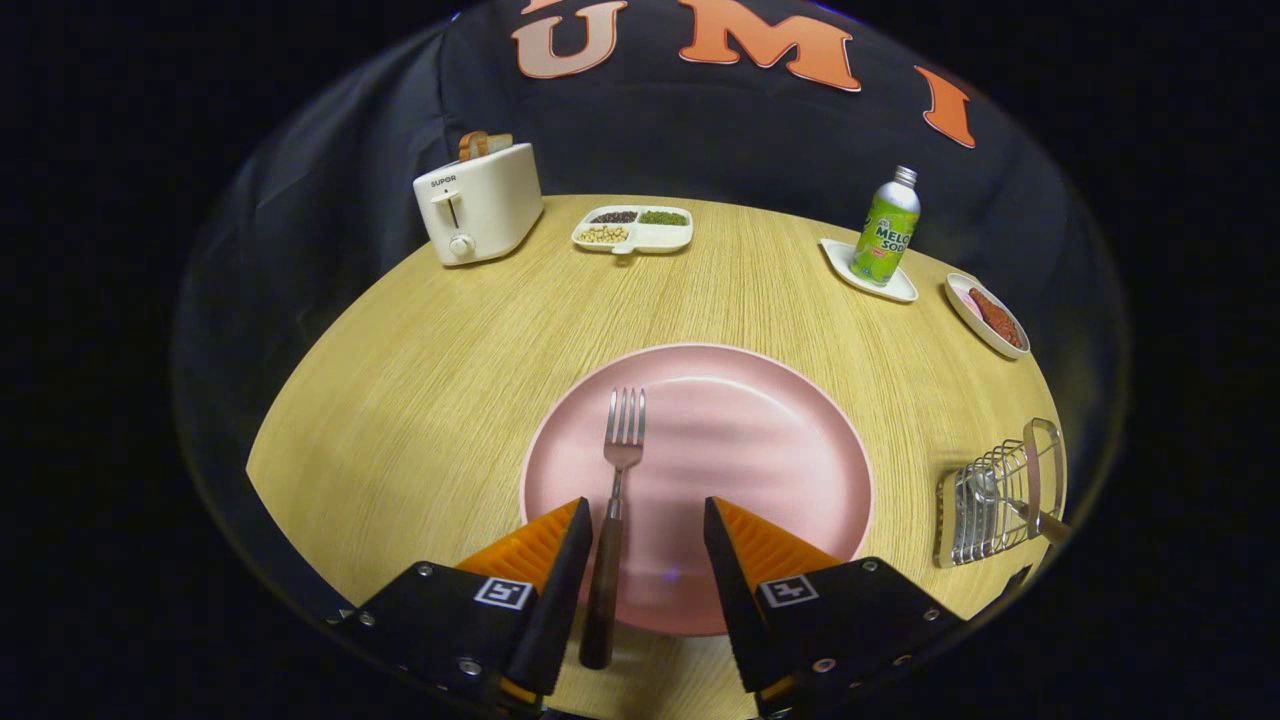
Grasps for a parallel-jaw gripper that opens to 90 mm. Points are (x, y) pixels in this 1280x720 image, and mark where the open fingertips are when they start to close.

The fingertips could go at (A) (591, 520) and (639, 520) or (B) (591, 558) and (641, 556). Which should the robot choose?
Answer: A

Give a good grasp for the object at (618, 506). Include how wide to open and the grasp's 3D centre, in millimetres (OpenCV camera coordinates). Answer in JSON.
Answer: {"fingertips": [[596, 502], [637, 506]], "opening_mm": 22, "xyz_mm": [-16, 81, 163]}

